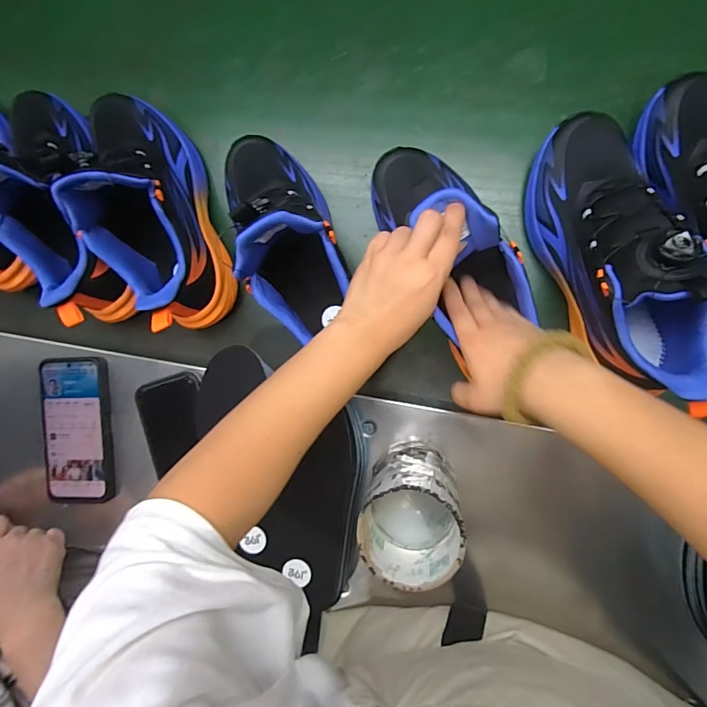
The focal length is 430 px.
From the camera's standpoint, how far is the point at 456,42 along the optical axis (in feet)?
1.44

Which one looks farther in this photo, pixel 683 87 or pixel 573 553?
pixel 573 553

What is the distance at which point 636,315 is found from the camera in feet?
1.35

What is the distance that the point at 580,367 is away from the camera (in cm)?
27.4

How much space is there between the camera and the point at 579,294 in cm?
38.7

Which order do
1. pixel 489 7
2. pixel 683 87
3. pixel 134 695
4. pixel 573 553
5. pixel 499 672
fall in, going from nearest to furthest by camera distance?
pixel 134 695 → pixel 499 672 → pixel 683 87 → pixel 489 7 → pixel 573 553

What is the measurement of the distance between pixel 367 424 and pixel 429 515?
110mm

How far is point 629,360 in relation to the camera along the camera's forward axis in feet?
1.15

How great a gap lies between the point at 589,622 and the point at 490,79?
1.839ft

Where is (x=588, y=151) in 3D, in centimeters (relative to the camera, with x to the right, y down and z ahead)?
(20.3, -17.5, 37.4)

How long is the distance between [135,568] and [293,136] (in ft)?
1.40

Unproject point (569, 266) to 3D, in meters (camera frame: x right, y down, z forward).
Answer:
(0.194, -0.078, 0.388)

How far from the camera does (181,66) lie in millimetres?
485

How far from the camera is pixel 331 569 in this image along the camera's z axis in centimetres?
40.3

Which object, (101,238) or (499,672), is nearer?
(499,672)

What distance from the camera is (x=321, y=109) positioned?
0.47m

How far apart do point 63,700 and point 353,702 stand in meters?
0.14

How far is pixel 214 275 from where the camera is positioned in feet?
1.46

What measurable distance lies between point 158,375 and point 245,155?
25.6 centimetres

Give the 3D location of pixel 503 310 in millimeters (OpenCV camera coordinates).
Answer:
(128, -37, 367)

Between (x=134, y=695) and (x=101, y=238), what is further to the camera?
(x=101, y=238)

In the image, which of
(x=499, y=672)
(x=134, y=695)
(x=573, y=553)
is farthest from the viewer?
(x=573, y=553)

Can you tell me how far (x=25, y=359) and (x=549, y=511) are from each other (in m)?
0.73
